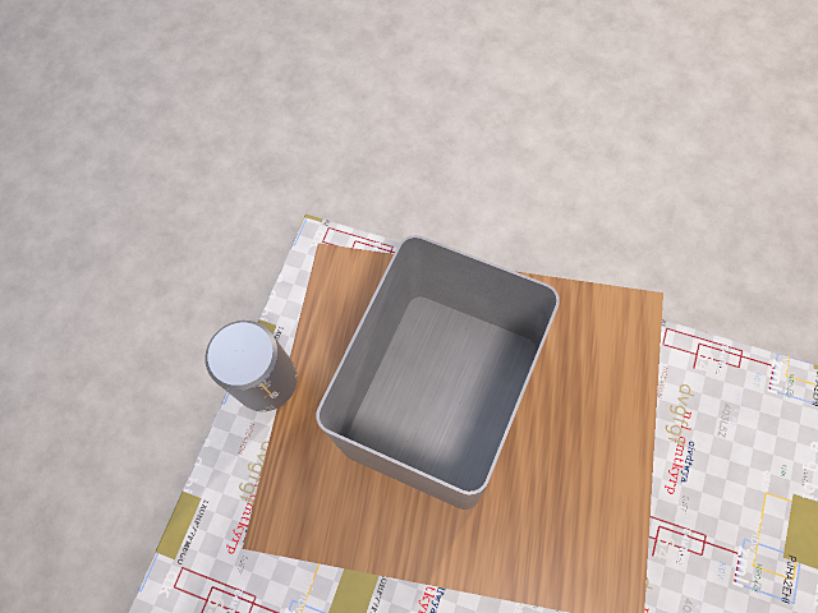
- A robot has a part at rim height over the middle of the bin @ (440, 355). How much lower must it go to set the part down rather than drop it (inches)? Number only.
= 6.3
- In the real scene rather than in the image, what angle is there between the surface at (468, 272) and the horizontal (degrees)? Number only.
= 90
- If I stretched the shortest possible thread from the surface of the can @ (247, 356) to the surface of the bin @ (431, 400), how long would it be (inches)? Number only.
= 2.9
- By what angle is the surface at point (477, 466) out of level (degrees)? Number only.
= 0
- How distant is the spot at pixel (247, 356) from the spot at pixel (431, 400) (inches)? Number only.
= 8.4
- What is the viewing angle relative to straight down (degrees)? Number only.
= 21
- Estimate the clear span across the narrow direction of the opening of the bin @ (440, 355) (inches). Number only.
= 6.2
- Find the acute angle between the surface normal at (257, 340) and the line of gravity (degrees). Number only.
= 0
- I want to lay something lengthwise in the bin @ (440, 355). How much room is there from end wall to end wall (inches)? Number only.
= 8.0
